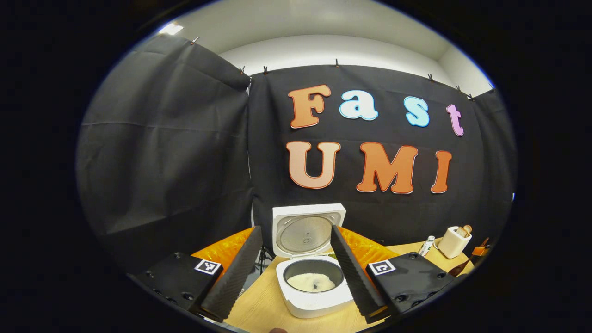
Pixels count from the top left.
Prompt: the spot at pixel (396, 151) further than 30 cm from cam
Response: Yep.

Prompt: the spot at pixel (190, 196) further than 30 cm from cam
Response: Yep.

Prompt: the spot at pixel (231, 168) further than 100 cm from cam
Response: Nope.

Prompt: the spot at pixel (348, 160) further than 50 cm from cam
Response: Yep.

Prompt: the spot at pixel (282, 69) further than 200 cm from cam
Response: Nope.

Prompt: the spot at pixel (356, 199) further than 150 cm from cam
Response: Nope.

